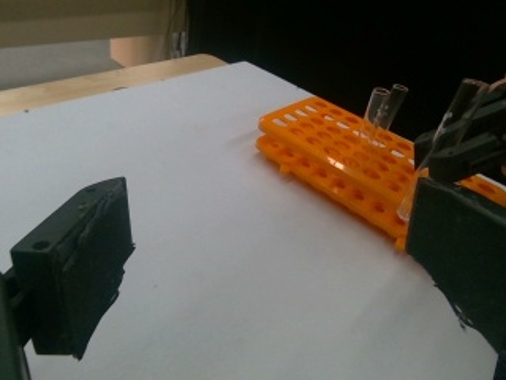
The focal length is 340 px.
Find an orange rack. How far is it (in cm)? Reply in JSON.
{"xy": [321, 151], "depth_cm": 34.4}
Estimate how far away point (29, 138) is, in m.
0.356
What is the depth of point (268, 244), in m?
0.300
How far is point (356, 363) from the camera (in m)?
0.229
